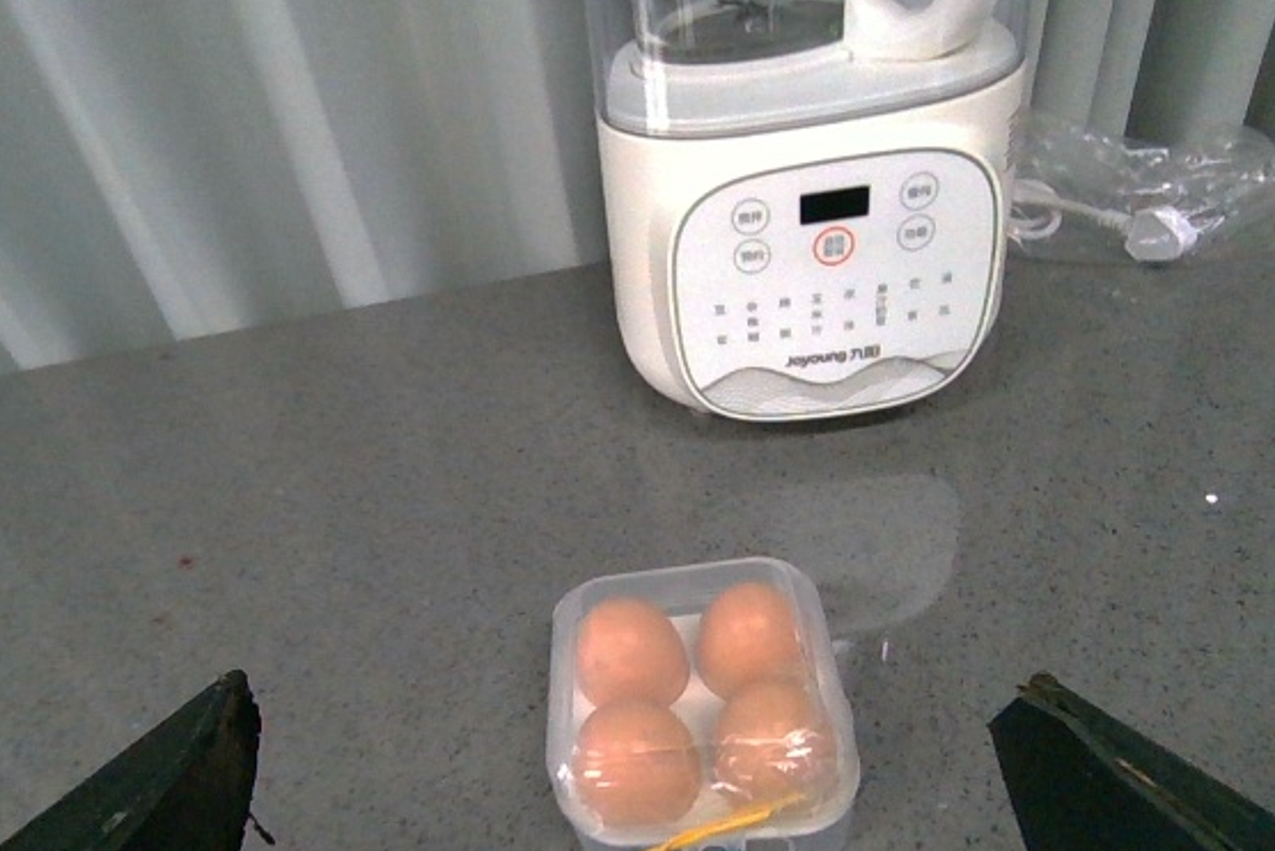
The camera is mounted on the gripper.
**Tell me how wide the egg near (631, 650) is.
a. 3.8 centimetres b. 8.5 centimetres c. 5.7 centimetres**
a. 3.8 centimetres

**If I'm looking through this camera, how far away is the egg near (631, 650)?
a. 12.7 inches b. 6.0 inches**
a. 12.7 inches

